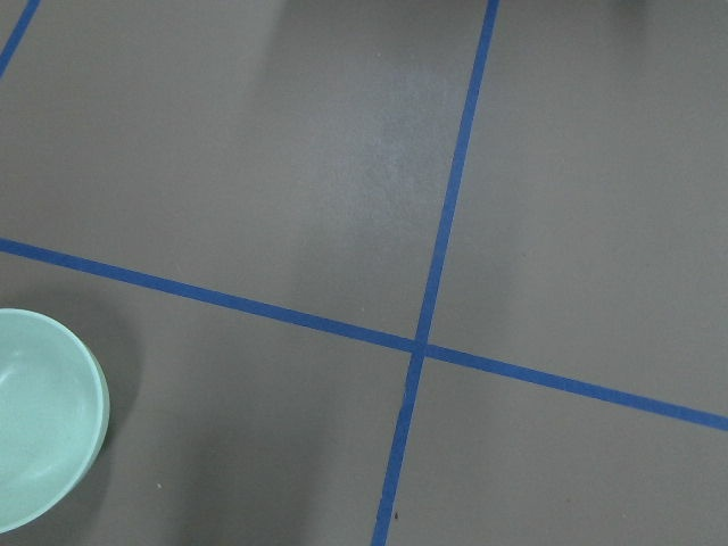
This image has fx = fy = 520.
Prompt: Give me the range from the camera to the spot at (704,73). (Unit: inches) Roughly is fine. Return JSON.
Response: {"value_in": 19}

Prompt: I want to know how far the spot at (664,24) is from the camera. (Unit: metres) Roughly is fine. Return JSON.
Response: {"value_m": 0.49}

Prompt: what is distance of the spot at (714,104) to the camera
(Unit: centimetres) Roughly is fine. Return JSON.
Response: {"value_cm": 47}

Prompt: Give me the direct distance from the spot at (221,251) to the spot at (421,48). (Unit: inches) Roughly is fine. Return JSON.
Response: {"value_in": 10}

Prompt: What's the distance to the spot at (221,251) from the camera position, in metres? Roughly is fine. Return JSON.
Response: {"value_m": 0.42}

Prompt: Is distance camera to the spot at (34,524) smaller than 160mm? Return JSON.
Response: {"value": false}

